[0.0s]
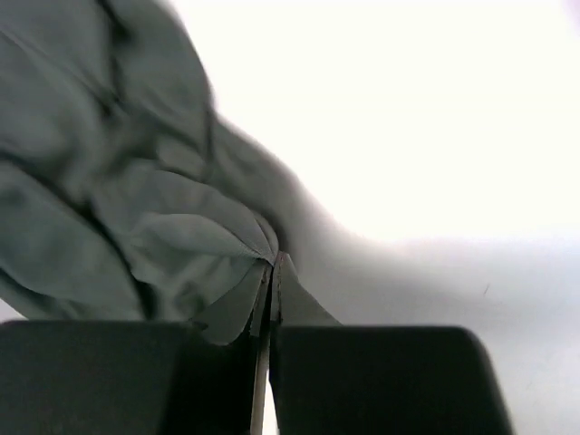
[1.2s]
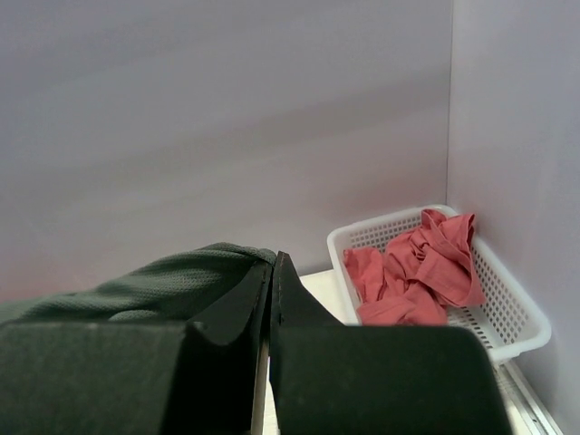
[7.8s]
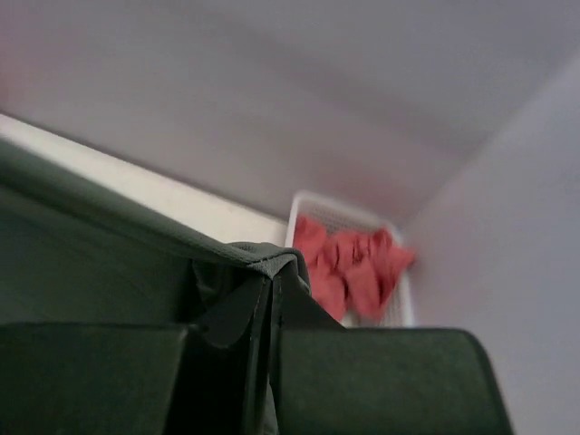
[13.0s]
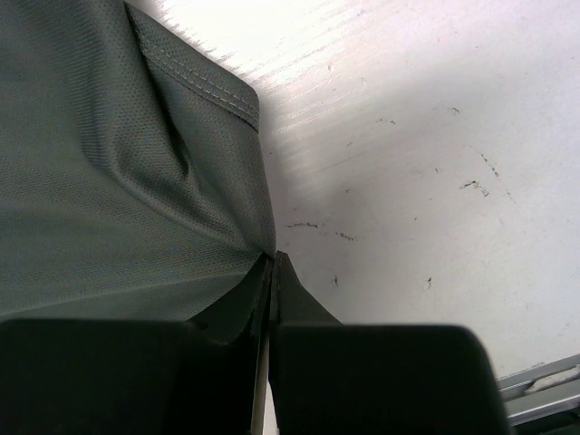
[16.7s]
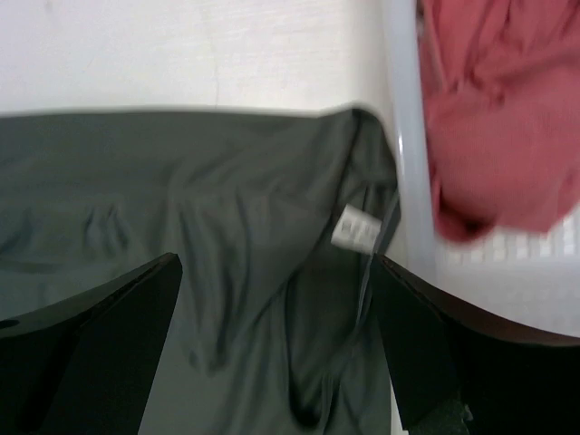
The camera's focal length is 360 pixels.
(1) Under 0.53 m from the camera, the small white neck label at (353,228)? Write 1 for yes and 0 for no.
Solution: 1
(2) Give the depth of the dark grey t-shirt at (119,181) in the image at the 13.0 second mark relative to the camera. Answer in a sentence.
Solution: The depth is 0.156 m.
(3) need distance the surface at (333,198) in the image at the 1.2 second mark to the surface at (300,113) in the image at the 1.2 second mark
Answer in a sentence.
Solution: It comes to 0.187 m.
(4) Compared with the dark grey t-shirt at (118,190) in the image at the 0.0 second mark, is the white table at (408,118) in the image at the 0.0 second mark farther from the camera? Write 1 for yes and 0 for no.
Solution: 0
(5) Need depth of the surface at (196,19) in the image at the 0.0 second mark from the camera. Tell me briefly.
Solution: 0.286 m, roughly.
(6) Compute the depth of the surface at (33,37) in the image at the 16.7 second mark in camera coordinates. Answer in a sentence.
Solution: It's 0.289 m away.
